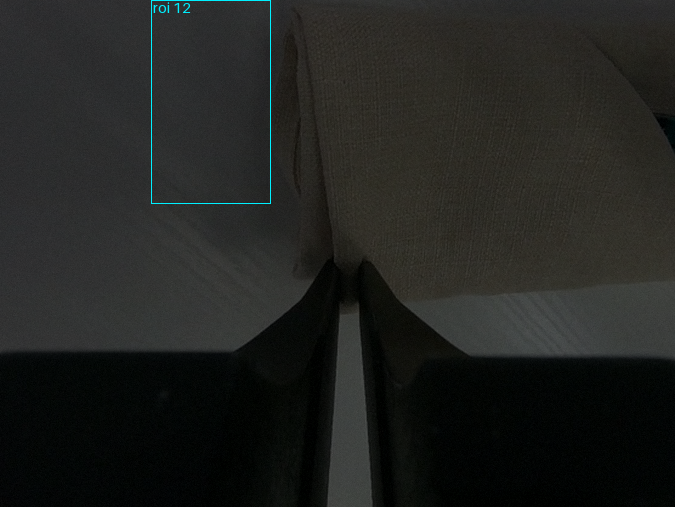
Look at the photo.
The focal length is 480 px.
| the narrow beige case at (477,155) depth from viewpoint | 14.0cm |
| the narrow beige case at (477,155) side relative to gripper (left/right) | right |
